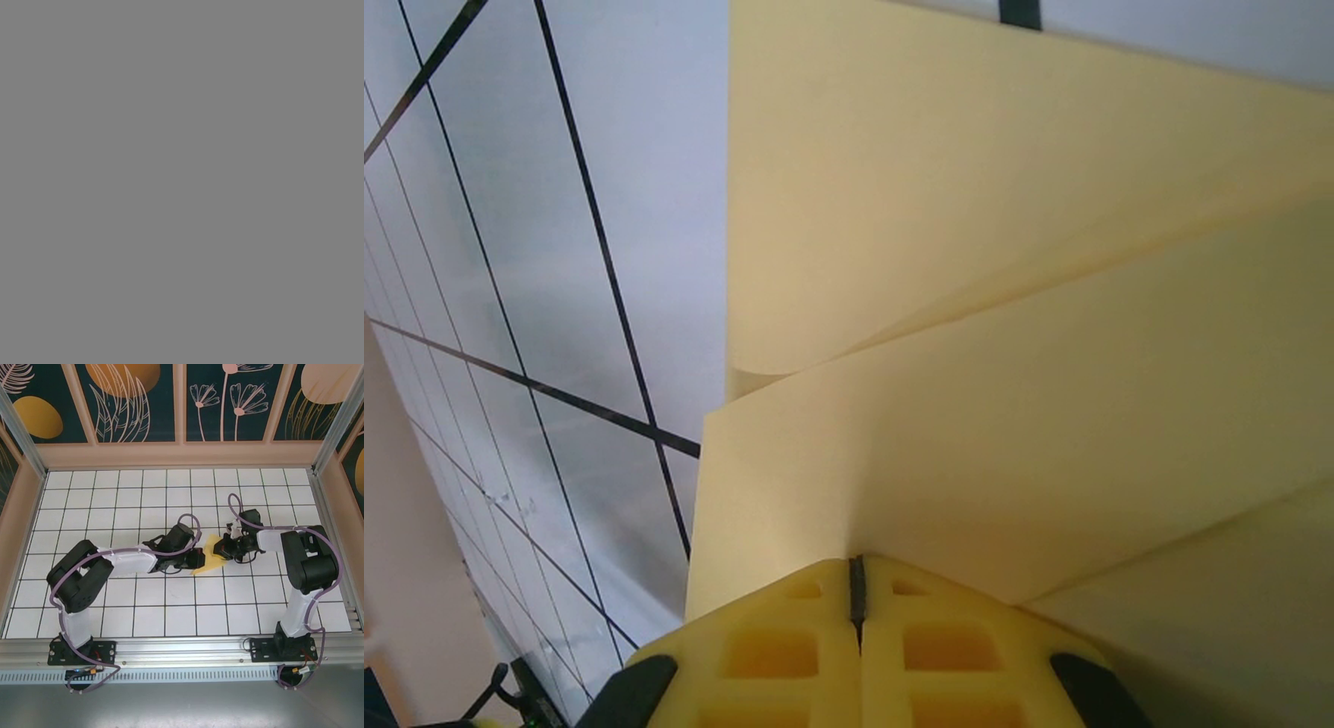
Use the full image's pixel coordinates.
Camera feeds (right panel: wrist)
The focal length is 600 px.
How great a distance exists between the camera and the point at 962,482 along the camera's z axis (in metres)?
0.07

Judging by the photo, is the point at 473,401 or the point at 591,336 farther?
the point at 473,401

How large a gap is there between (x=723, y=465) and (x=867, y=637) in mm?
55

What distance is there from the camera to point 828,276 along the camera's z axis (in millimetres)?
79

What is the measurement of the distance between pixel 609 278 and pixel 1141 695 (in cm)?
12.0

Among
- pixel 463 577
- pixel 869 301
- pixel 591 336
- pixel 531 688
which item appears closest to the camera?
pixel 869 301

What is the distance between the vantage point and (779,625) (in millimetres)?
70

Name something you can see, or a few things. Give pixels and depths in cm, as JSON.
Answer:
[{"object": "paper", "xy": [1046, 364], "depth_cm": 5.9}]

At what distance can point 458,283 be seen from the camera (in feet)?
0.79

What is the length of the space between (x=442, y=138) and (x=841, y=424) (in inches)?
7.29

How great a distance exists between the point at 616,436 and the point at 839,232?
11.1 cm

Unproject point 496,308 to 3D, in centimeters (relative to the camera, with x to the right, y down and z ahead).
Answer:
(-12.3, -2.2, 20.8)

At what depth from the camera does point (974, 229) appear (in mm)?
61

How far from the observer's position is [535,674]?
520 millimetres

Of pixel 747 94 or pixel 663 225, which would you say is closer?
pixel 747 94

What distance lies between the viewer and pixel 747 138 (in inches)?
3.20

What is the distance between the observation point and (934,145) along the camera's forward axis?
6.1 cm

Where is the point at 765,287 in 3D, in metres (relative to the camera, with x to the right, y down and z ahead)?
(-0.012, -0.012, 0.089)
